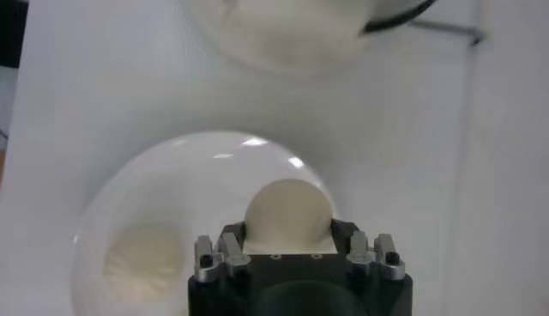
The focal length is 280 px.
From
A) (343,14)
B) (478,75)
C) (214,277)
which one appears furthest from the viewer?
(478,75)

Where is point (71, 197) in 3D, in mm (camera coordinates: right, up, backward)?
(-226, -38, -309)

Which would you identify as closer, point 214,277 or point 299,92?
point 214,277

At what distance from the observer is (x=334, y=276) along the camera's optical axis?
0.476 feet

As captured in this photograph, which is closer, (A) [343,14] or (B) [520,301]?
(A) [343,14]

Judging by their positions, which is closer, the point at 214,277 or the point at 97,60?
the point at 214,277

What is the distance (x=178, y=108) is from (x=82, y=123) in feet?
0.342

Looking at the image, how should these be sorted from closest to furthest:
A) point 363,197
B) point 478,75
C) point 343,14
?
1. point 343,14
2. point 363,197
3. point 478,75

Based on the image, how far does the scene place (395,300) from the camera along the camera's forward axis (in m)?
0.131

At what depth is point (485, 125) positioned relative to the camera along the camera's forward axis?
0.451m

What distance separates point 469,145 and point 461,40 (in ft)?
0.542

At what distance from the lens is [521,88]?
0.470m

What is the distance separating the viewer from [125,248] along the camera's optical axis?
0.299 meters

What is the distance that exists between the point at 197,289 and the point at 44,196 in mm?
270

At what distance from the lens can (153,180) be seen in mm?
317

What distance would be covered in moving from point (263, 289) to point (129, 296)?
22.4 cm

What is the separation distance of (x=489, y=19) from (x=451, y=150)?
8.88 inches

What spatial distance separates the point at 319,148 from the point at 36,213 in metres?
0.335

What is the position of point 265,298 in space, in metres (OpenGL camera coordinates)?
(-0.005, -0.062, -0.130)

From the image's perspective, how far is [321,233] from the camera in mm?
228

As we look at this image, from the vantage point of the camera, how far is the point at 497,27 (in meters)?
0.457

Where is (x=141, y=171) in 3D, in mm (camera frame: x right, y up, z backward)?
(-147, -9, -308)

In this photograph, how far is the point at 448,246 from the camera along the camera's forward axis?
0.436m
